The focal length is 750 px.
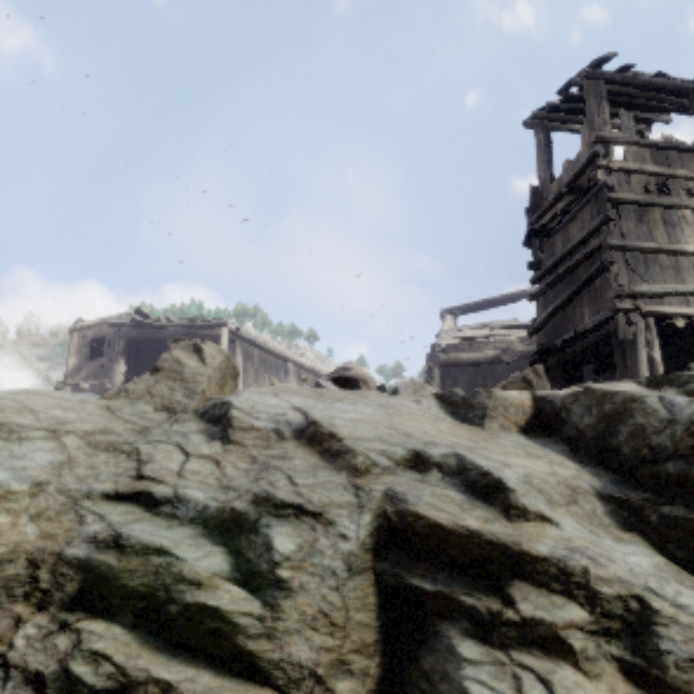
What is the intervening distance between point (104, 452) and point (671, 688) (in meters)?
4.03

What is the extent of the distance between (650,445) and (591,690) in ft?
7.10

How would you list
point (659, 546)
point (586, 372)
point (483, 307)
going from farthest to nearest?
point (483, 307), point (586, 372), point (659, 546)

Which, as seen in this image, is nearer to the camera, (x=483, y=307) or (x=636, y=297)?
(x=636, y=297)

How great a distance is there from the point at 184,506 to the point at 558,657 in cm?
249

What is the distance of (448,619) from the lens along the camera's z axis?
478 cm

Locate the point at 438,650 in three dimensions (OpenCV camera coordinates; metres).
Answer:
(0.54, 1.78, 4.62)

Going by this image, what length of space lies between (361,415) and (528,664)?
7.38ft

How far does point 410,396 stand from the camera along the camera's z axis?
24.3ft

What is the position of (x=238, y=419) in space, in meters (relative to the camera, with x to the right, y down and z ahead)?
(-0.84, 0.55, 5.87)

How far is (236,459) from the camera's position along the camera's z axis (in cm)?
559

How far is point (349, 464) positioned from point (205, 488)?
1.00 meters

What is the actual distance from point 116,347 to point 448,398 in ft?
89.3

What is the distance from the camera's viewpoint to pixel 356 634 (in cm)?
472

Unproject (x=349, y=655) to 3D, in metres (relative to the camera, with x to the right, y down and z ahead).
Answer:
(0.01, 1.82, 4.65)

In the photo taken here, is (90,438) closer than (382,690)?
No

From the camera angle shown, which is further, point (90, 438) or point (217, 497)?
point (90, 438)

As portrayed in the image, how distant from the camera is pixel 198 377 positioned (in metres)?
6.70

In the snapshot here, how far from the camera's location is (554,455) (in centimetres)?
613

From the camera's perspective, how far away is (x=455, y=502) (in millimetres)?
5115

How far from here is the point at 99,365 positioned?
1266 inches

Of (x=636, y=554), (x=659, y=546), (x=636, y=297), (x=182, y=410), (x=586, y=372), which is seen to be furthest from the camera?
(x=586, y=372)

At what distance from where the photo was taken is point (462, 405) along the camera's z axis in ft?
22.8
